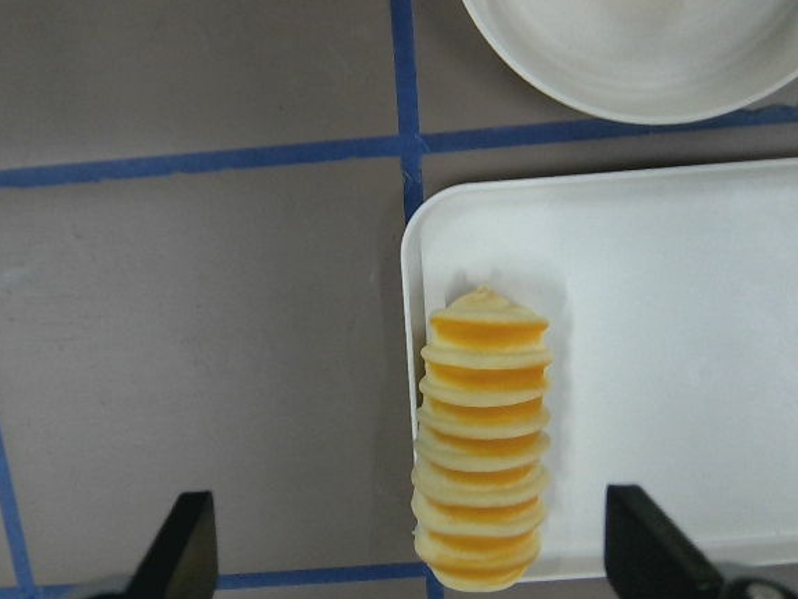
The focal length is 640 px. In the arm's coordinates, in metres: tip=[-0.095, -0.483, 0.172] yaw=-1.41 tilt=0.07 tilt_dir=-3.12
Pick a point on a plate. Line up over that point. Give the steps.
Plate: pixel (624, 49)
Where the gripper would land: (386, 327)
Gap right in the image: about 0.112 m
Gap up in the image: about 0.133 m
Image right, in the arm's axes = (cos(yaw), sin(yaw)) = (cos(-1.41), sin(-1.41)) = (0.160, -0.987)
Image up, in the arm's axes = (-sin(yaw), cos(yaw)) = (0.987, 0.160)
Move = gap right * image right + gap up * image up = 0.112 * (0.160, -0.987) + 0.133 * (0.987, 0.160) = (0.149, -0.089) m
Target = tip + move = (-0.095, -0.483) + (0.149, -0.089) = (0.054, -0.572) m
Distance to move = sqrt(0.149^2 + (-0.089)^2) = 0.174 m
Already lined up (within 0.02 m)? 0.174 >= 0.02, so no
